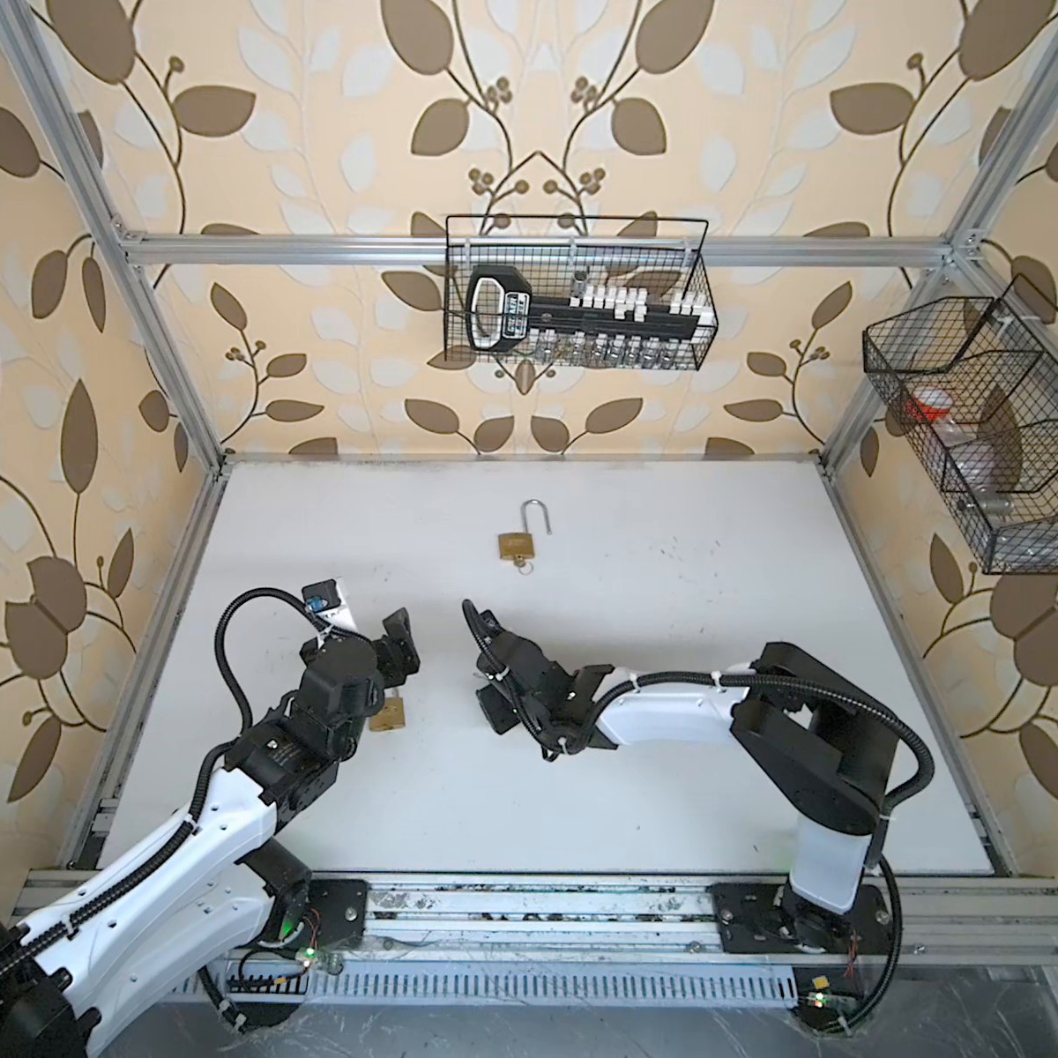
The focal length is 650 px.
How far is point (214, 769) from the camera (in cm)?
55.6
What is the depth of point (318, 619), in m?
0.669
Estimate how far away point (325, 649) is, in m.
0.607
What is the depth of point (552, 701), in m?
0.712
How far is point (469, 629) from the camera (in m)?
0.695
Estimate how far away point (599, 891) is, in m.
0.778
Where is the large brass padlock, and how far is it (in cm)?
(512, 543), 108.4 cm
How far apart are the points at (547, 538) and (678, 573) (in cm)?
22.3
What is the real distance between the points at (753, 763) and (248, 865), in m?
0.493
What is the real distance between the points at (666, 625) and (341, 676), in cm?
58.5
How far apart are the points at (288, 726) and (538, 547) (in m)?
0.578
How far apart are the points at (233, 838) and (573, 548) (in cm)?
70.4
